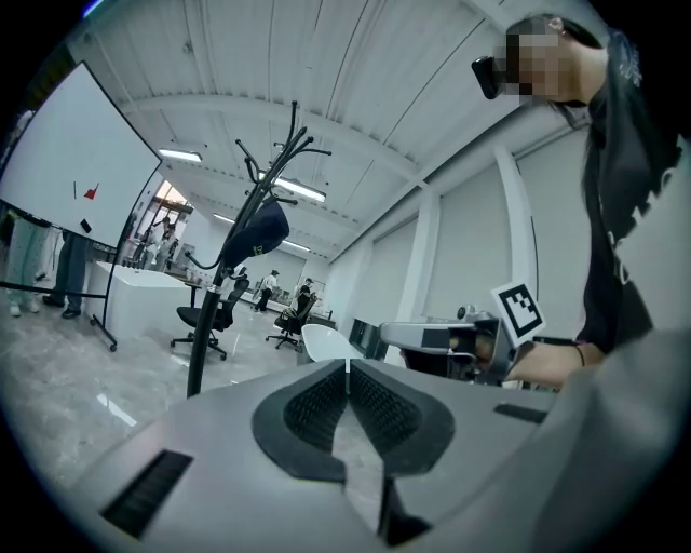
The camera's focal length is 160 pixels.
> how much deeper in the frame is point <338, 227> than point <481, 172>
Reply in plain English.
The extra depth of point <338, 227> over point <481, 172> is 2.77 m.
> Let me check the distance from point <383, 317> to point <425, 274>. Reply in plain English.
The actual distance between point <383, 317> and point <425, 274> is close to 0.96 m.
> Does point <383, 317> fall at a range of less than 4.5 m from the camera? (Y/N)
Y
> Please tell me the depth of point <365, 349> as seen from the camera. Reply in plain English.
In camera coordinates, point <365, 349> has a depth of 2.38 m.
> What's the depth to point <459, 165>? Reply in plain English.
By my estimate, point <459, 165> is 1.27 m from the camera.
